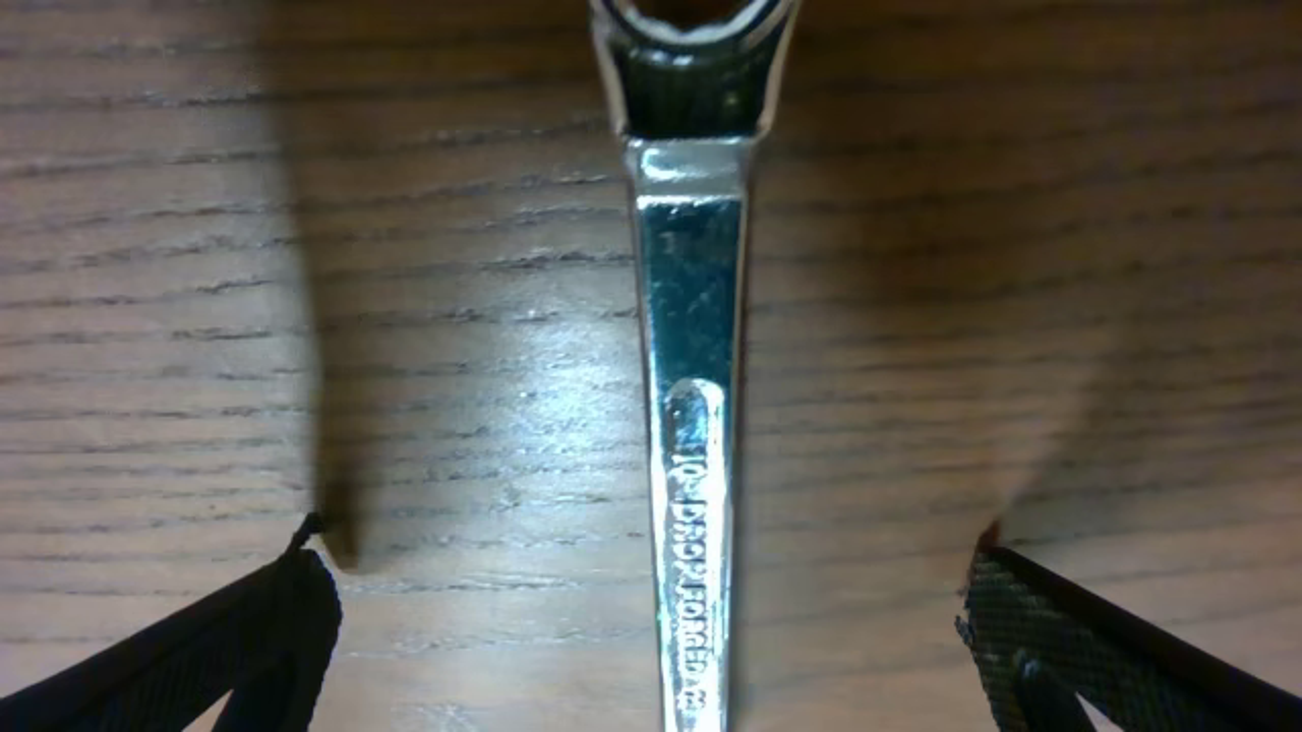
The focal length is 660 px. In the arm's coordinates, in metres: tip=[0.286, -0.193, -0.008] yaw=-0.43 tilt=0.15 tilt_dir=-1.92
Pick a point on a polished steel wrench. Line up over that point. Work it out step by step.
Polished steel wrench: at (688, 265)
Spot straight below the gripper: (643, 605)
Offset right in the image ≈ 0.004 m
Offset up in the image ≈ 0.053 m
Image right, in the arm's axes = (cos(yaw), sin(yaw)) = (cos(-0.43), sin(-0.43)) = (0.909, -0.417)
Image up, in the arm's axes = (-sin(yaw), cos(yaw)) = (0.417, 0.909)
Move = offset right × image right + offset up × image up = 0.004 × (0.909, -0.417) + 0.053 × (0.417, 0.909) = (0.026, 0.047) m
New position = tip + move = (0.286, -0.193) + (0.026, 0.047) = (0.312, -0.146) m
Length of the move = √(0.026² + 0.047²) = 0.054 m
Already lined up (within 0.02 m)? 0.054 ≥ 0.02, so no
